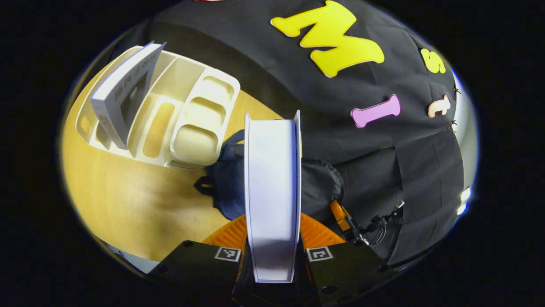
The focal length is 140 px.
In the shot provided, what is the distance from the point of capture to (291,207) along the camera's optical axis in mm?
98

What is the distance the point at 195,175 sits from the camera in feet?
1.161

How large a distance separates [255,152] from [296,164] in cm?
3.3

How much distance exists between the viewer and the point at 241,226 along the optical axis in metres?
0.106

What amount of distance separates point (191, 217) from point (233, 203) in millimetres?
145

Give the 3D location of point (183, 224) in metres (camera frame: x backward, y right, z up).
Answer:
(-0.296, -0.261, -0.234)

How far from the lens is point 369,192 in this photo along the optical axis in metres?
0.780

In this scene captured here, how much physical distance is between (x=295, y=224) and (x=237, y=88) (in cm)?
32.7

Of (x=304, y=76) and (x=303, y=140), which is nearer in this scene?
(x=304, y=76)

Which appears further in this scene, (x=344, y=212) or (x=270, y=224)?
(x=344, y=212)

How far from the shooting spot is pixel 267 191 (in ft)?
0.332

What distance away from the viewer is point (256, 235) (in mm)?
93

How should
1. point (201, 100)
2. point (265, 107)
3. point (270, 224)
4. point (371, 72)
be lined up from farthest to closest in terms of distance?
point (265, 107), point (371, 72), point (201, 100), point (270, 224)

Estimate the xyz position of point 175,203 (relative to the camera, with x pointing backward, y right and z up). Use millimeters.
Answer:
(-295, -274, -160)

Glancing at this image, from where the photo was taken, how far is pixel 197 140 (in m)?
0.245

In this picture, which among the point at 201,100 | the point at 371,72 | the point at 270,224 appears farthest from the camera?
the point at 371,72

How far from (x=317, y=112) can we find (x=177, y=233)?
0.799 meters

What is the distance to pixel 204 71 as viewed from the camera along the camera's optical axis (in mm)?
229

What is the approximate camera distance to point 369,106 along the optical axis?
53.3 cm

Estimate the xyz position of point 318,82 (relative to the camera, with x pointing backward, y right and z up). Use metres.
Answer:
(-0.484, 0.190, 0.334)

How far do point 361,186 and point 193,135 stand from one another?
981 millimetres

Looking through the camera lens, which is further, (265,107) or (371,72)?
(265,107)

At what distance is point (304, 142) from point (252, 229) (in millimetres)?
766
